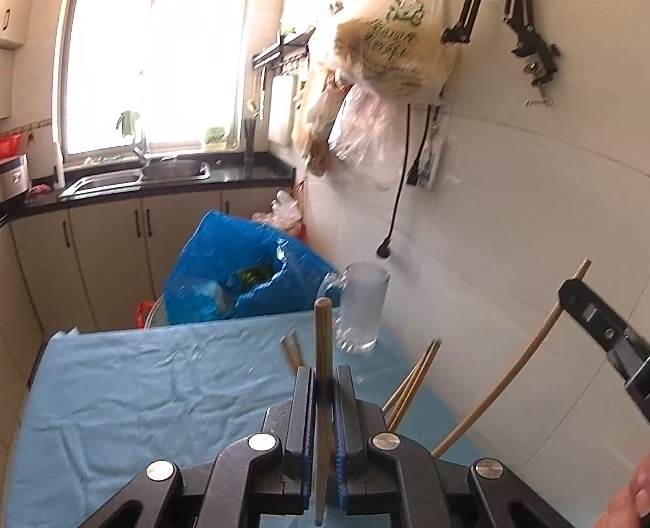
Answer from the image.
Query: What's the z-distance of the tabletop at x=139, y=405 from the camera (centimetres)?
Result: Approximately 42.0 cm
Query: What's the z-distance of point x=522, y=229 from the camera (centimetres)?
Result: Approximately 46.6 cm
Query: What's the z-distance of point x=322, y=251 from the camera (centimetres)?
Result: Approximately 126.9 cm
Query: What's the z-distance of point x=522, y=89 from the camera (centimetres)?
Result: Approximately 41.3 cm
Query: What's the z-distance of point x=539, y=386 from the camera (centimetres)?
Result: Approximately 43.2 cm
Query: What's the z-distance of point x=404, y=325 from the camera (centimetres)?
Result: Approximately 79.9 cm
